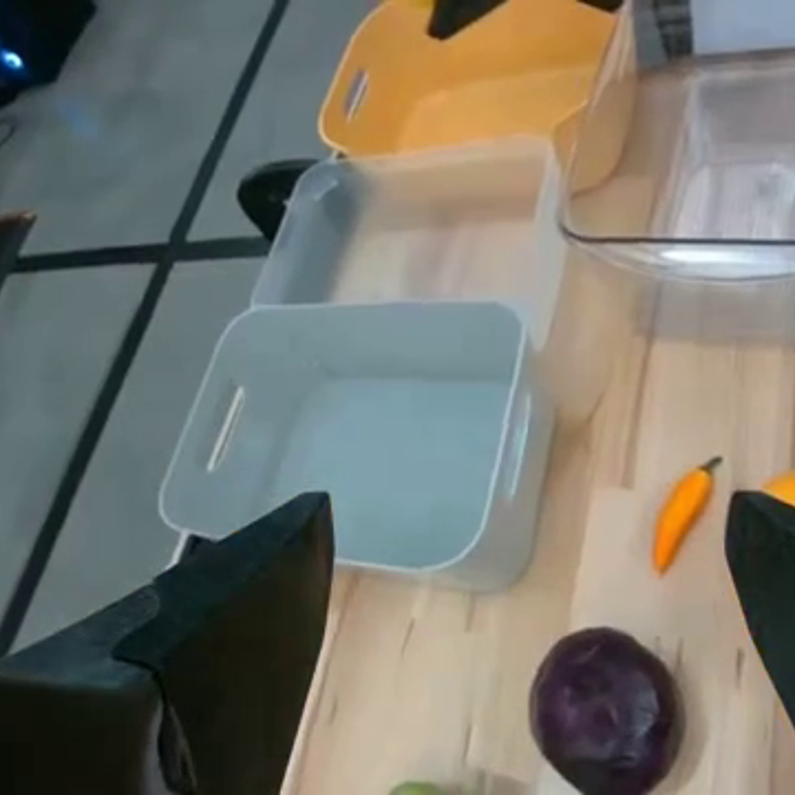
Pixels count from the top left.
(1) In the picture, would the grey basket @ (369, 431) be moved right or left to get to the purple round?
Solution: right
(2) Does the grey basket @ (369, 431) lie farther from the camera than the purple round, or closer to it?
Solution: farther
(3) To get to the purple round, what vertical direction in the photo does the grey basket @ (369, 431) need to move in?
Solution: down
